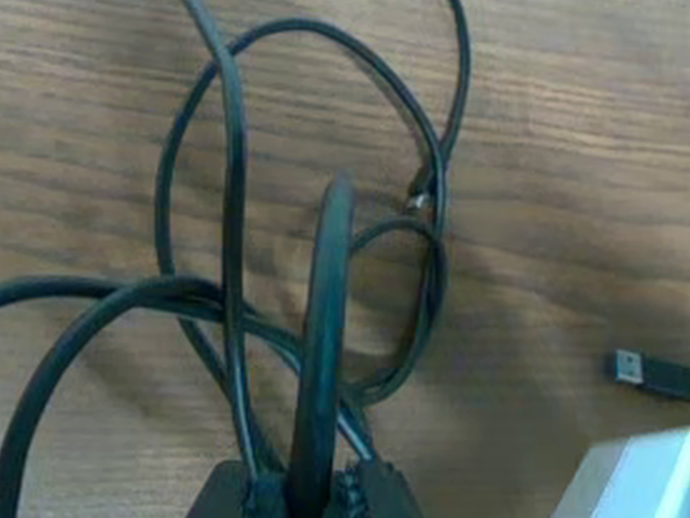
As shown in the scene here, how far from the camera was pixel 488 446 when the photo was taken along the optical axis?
1.040ft

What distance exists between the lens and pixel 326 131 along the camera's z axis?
0.328 meters

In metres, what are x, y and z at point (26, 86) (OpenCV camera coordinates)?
(-0.116, -0.063, 0.287)

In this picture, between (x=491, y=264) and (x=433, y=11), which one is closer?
(x=491, y=264)

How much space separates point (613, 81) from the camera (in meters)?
0.393

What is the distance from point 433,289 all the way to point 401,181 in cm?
4.6

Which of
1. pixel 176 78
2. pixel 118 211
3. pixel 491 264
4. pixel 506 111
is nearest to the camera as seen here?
pixel 118 211

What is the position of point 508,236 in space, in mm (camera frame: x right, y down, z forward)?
(69, -10, 346)

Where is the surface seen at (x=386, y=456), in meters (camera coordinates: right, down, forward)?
(0.015, 0.072, 0.301)

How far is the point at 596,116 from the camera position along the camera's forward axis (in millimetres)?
382

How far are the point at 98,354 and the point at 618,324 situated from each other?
216 millimetres

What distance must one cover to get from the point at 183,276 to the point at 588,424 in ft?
0.568

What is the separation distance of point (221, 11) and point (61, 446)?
0.179 metres

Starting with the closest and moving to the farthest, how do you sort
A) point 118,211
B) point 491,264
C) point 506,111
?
point 118,211 → point 491,264 → point 506,111

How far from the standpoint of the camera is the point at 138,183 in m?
0.293

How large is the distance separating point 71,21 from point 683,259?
0.284 meters

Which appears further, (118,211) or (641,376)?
(641,376)

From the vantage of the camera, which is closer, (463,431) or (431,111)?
(463,431)

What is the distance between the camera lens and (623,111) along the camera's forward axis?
389 mm

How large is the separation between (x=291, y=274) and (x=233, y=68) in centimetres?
8.5

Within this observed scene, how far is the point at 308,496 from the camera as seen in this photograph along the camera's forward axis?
0.295 feet

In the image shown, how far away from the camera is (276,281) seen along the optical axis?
0.303m

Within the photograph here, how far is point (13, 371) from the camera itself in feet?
0.857
